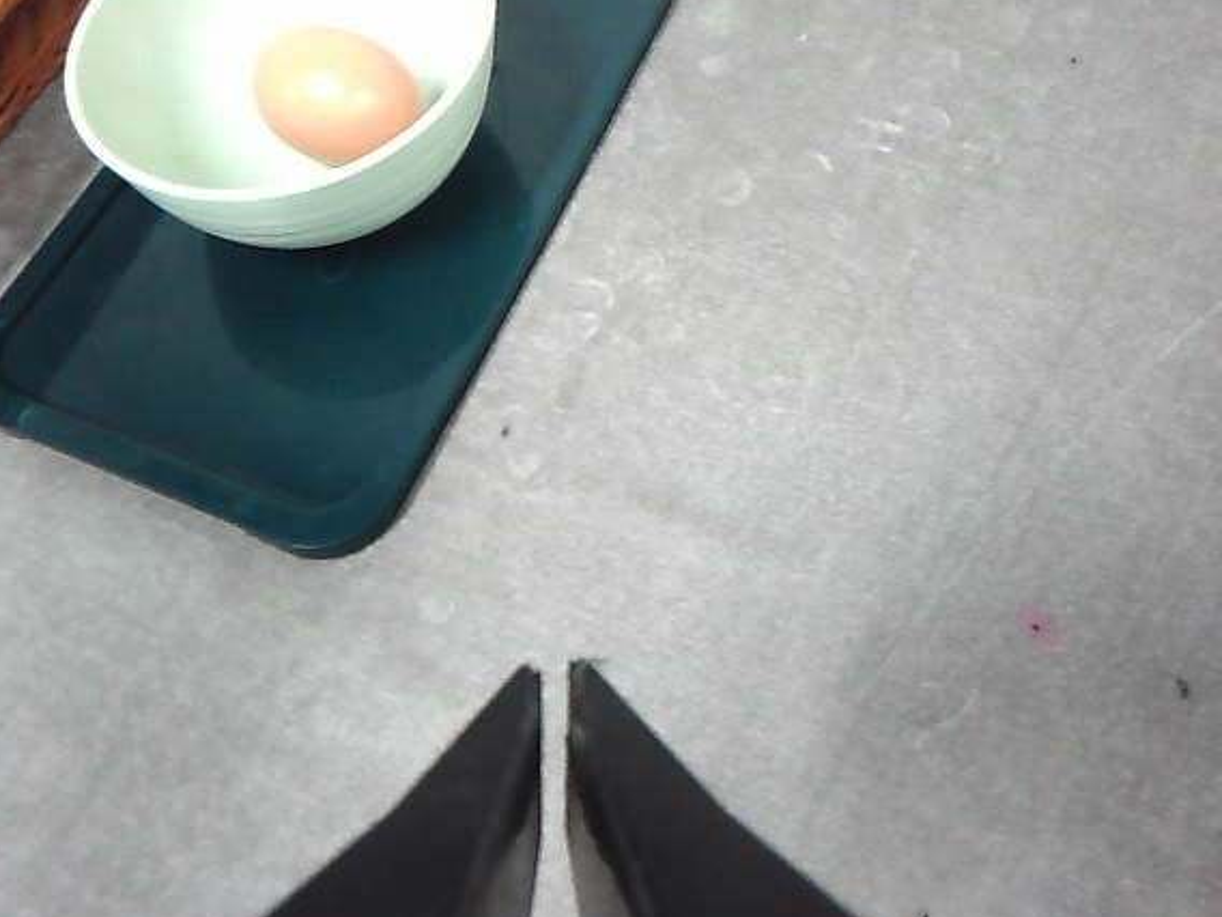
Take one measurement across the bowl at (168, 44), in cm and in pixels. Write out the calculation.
Physical span ≈ 12.3 cm
Edges: (67, 97), (485, 97)
Apparent span = 485 − 67 = 418 px
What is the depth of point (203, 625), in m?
0.28
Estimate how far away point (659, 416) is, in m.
0.30
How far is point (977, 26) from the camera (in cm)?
35.0
